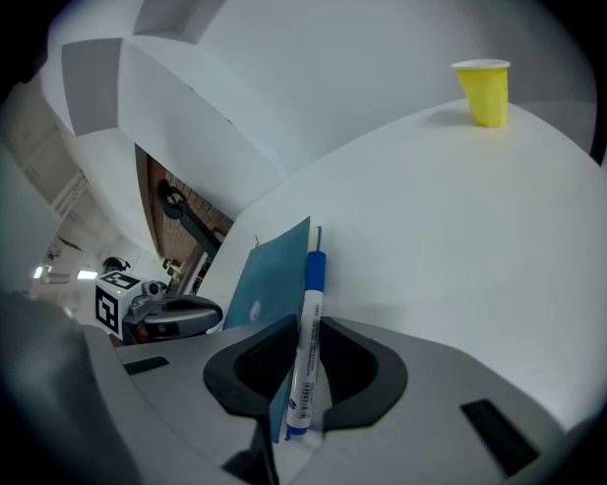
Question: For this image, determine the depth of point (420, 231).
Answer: 9.3 cm

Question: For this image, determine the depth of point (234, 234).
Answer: 44.2 cm

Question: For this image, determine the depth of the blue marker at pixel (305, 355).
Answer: 9.9 cm

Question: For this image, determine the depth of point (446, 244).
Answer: 7.6 cm

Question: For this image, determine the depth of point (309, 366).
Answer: 9.5 cm

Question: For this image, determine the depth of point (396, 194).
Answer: 12.6 cm

